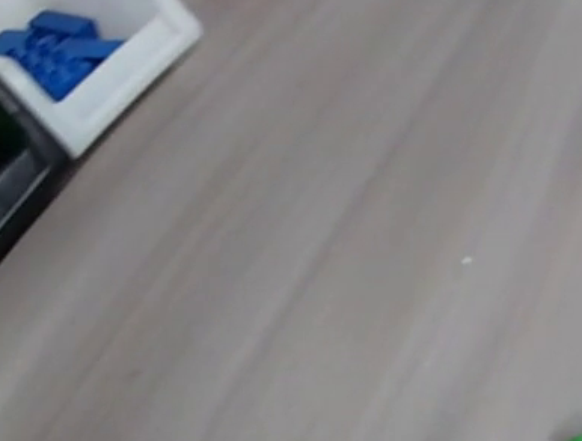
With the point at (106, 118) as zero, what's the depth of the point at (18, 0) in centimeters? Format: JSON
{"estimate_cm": 9.3}

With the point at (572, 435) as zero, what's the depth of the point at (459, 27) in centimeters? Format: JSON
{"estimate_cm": 17.4}

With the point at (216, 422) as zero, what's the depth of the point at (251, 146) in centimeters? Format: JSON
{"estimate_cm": 9.8}

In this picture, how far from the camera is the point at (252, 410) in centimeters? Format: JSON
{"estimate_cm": 25.3}

